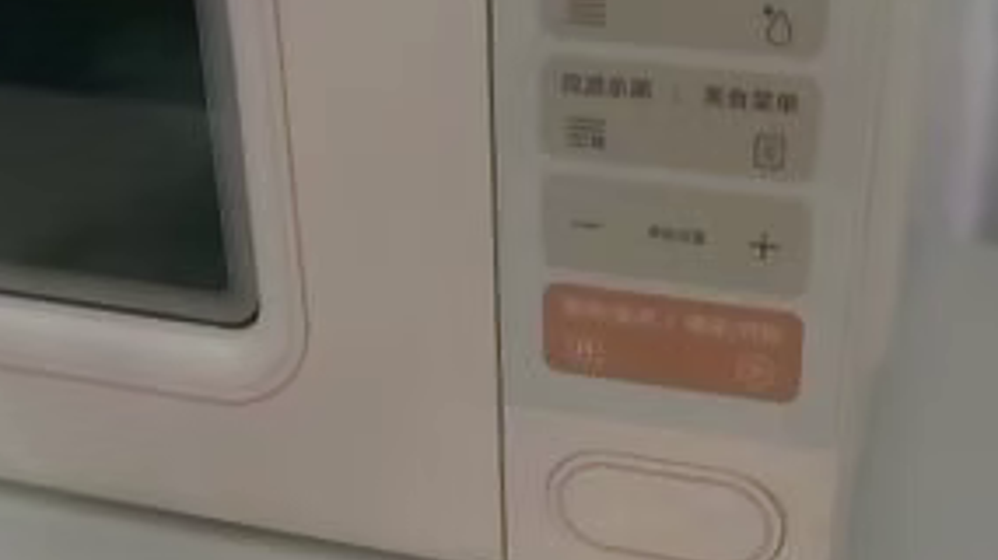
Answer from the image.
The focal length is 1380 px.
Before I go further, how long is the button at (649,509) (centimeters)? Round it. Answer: around 6 centimeters
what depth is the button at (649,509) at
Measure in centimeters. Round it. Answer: around 33 centimeters
